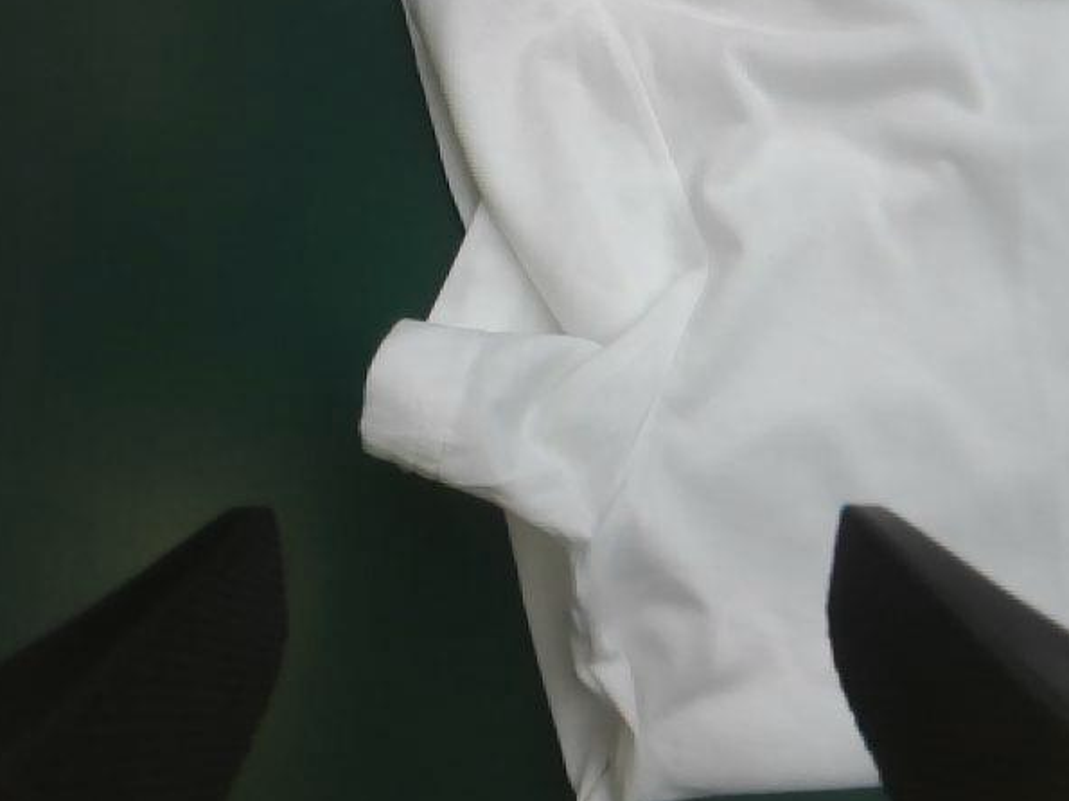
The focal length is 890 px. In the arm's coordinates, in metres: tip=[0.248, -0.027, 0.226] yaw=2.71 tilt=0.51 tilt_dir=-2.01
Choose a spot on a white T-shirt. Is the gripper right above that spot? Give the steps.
White T-shirt: pixel (796, 263)
Where the gripper would land: (560, 519)
Error right in the picture ≈ 0.077 m
Error up in the picture ≈ 0.075 m
Picture right, in the arm's axes = (cos(yaw), sin(yaw)) = (cos(2.71), sin(2.71)) = (-0.908, 0.418)
Picture up, in the arm's axes = (-sin(yaw), cos(yaw)) = (-0.418, -0.908)
Move = error right × picture right + error up × picture up = 0.077 × (-0.908, 0.418) + 0.075 × (-0.418, -0.908) = (-0.101, -0.036) m
Goal = tip + move = (0.248, -0.027) + (-0.101, -0.036) = (0.147, -0.063) m
Length of the move = √((-0.101)² + (-0.036)²) = 0.107 m
Lined up (within 0.02 m)? 0.107 ≥ 0.02, so no
